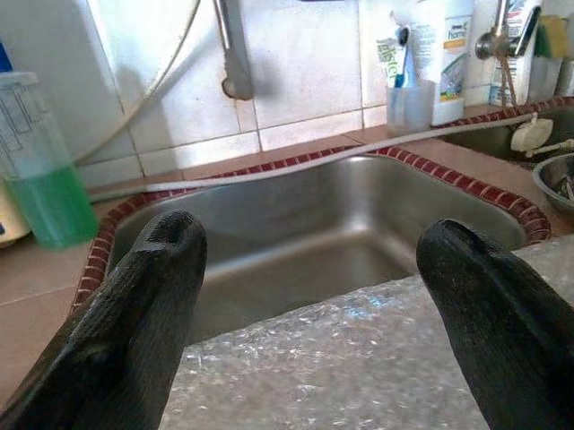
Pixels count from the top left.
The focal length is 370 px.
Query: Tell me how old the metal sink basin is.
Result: I can't tell the sink basin's age from the photo.
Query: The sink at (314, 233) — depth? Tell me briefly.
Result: About 57.9 cm from the camera.
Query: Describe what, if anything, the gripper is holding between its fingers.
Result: The gripper isn't holding anything; its two black fingers are open and apart.
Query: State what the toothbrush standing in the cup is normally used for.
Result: Cleaning teeth
